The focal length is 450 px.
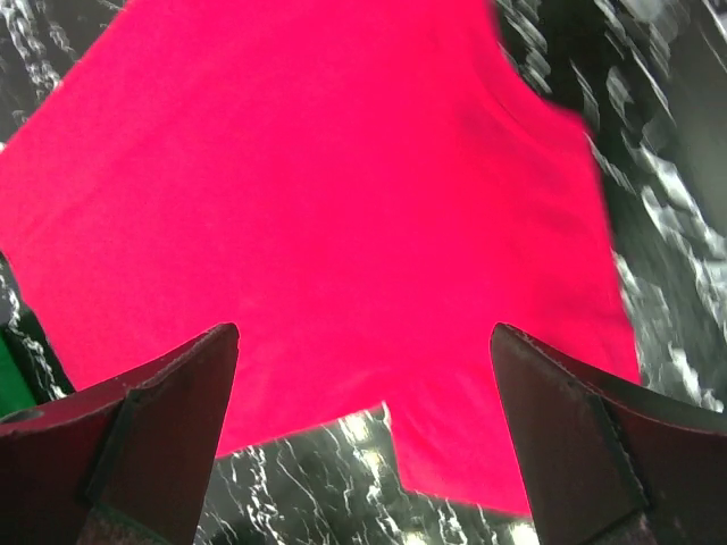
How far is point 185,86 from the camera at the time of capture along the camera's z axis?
40.2 centimetres

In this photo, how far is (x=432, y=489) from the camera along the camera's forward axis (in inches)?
15.93

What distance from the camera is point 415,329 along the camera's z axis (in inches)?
14.62

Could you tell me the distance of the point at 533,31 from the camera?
286 mm

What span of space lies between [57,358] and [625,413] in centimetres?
70.4

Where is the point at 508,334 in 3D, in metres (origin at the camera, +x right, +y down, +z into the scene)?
(0.043, 0.018, 0.137)

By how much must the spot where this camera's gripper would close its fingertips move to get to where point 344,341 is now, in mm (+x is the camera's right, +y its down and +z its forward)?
(-19, 38, 252)

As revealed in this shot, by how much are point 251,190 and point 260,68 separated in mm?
102

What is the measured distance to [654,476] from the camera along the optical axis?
0.067 metres

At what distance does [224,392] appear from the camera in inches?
5.46

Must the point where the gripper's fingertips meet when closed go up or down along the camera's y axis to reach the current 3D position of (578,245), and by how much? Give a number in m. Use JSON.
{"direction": "up", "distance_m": 0.041}

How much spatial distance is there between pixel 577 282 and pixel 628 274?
0.106 ft

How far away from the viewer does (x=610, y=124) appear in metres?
0.282

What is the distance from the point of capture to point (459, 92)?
1.022ft

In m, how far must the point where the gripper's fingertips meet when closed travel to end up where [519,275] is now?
0.212

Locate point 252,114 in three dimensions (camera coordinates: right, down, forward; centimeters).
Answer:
(-9.9, -14.1, 38.1)

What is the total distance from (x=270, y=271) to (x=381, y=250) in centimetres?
11.3

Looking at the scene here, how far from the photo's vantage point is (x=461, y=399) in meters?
0.370

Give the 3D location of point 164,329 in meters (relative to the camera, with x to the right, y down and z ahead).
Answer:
(-0.227, 0.058, 0.493)

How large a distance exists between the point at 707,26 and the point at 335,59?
0.237 m

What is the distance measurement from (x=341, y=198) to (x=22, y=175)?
0.430 m

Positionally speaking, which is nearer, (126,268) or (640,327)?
(640,327)

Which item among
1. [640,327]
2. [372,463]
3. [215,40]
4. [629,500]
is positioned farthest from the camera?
[372,463]

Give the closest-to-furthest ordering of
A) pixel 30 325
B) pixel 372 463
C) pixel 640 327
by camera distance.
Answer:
pixel 640 327 < pixel 372 463 < pixel 30 325

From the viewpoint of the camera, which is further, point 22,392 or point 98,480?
point 22,392

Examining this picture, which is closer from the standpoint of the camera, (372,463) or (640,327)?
(640,327)

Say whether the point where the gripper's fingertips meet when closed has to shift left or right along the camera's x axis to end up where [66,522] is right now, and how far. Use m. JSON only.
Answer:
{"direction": "left", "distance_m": 0.045}
